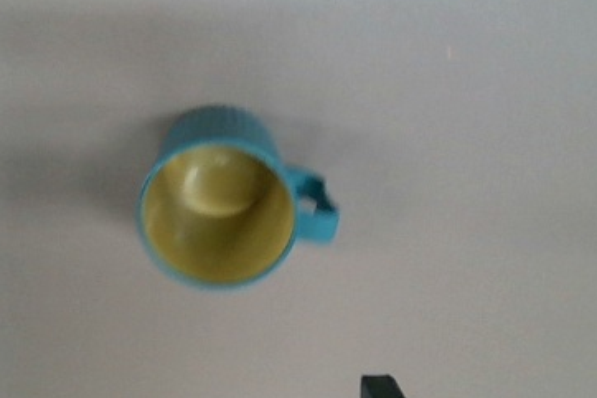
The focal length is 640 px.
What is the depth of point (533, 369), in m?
0.436
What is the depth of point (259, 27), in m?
0.372
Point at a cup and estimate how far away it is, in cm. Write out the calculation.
Position in the image: (223, 210)
Opposite edges: (182, 116), (266, 273)
Size in pixels = √((266 - 182)² + (273 - 116)²) = 178 px
Physical size ≈ 10.3 cm
Depth = focal length · physical size / size in pixels = 640 · 10.3 / 178 = 37.0 cm
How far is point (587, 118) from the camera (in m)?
0.384
